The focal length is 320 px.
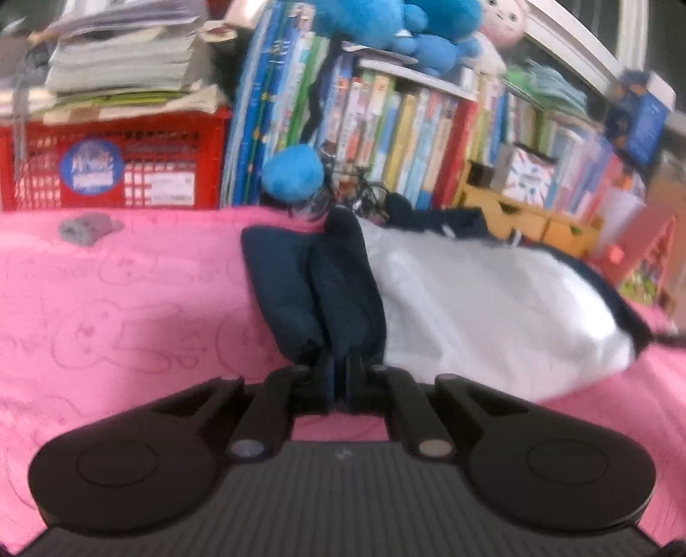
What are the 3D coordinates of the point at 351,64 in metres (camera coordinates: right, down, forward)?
(0.012, -0.291, 0.368)

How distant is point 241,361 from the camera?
198 mm

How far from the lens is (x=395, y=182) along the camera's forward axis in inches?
19.58

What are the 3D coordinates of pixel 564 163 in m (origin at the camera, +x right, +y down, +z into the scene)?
(0.462, -0.237, 0.522)

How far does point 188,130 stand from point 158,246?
0.143 m

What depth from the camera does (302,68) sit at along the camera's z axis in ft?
1.112

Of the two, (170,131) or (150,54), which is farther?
(170,131)

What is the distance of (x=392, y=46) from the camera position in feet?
1.238

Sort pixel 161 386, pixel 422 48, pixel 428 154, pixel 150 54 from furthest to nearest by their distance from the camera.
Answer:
pixel 428 154 > pixel 422 48 > pixel 150 54 > pixel 161 386

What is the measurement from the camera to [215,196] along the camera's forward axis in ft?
1.228

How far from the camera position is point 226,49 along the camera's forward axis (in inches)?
11.96

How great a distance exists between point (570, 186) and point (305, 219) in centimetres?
58.6

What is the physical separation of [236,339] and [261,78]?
306 millimetres

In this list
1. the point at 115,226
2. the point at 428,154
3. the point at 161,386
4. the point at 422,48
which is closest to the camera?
the point at 161,386

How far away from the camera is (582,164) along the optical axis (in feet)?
1.774

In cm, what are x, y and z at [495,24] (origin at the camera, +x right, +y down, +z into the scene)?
(28.6, -47.4, 40.6)

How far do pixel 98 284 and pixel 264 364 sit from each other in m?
0.169

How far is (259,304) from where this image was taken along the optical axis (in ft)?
0.771

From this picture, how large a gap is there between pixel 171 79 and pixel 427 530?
0.359m

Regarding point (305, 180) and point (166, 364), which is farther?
point (305, 180)

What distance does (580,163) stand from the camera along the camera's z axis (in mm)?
531

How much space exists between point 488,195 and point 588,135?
1.125 ft

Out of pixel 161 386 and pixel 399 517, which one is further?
pixel 161 386
